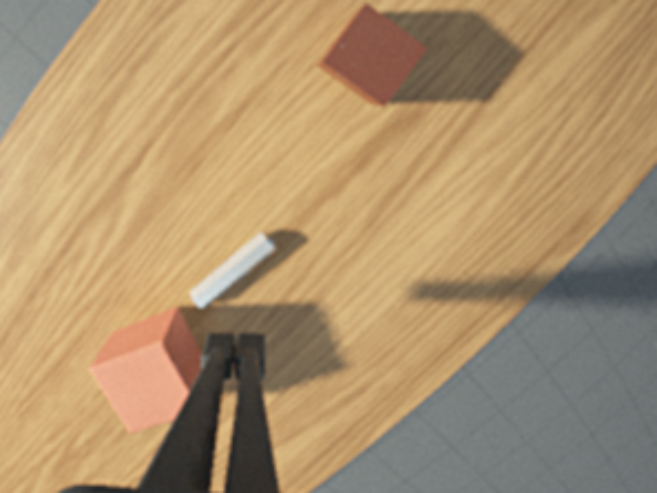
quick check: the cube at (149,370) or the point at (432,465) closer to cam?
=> cube at (149,370)
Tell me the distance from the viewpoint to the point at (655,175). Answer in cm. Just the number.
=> 21.4
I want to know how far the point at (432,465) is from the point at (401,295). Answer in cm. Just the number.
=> 9.9
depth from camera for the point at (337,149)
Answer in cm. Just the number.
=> 19.7
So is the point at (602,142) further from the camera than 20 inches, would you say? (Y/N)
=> N.
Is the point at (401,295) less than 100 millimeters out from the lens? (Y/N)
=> N.
